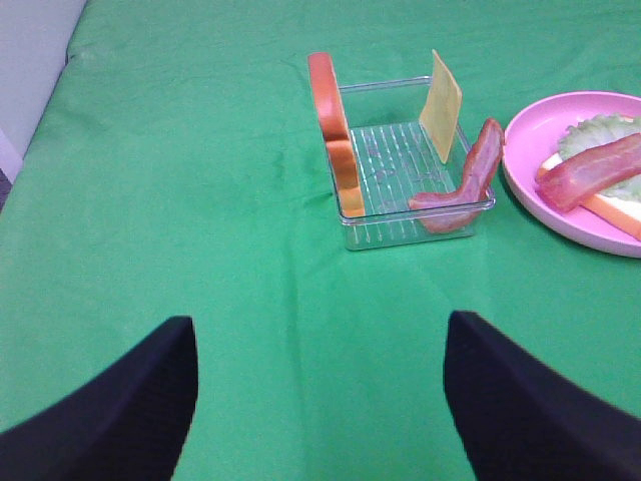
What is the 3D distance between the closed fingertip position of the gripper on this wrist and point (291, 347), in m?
0.276

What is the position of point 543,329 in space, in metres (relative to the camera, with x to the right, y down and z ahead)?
(0.175, 0.086, 0.388)

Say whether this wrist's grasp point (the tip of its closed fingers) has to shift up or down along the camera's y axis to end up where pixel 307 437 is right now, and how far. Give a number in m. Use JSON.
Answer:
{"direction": "down", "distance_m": 0.119}

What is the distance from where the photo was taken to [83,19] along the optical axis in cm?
75.5

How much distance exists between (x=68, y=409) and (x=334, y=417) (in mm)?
299

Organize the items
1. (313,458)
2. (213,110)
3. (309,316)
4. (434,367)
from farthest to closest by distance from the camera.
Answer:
1. (213,110)
2. (309,316)
3. (434,367)
4. (313,458)

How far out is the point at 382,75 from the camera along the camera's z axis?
62.5 cm

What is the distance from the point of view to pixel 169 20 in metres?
0.741

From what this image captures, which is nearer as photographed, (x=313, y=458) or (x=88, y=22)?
(x=313, y=458)

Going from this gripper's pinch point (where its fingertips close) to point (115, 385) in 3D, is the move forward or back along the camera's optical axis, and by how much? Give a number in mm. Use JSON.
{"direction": "back", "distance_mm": 36}

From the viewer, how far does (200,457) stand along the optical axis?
1.107 ft

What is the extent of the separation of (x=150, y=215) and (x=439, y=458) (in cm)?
33.1

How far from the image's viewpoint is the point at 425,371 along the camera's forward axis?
0.370 m

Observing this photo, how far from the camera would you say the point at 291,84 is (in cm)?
62.1

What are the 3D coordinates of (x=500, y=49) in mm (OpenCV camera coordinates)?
(237, -220, 650)

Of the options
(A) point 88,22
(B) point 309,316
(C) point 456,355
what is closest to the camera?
(C) point 456,355

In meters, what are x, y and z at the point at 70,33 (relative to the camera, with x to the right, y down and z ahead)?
(-0.353, -0.263, 0.710)

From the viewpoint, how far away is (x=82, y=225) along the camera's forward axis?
0.480 metres

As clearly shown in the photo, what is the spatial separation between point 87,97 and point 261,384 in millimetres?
445

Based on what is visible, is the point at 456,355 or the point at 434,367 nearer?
the point at 456,355

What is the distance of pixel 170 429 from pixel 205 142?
480 mm

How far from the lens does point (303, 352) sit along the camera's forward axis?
38.4 cm

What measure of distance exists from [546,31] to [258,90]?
39.6cm

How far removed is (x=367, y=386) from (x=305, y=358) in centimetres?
5.1

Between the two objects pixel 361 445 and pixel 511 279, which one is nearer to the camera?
pixel 361 445

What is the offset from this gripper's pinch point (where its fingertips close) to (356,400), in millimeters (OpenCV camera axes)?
(27, 99, 237)

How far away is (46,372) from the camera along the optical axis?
383 millimetres
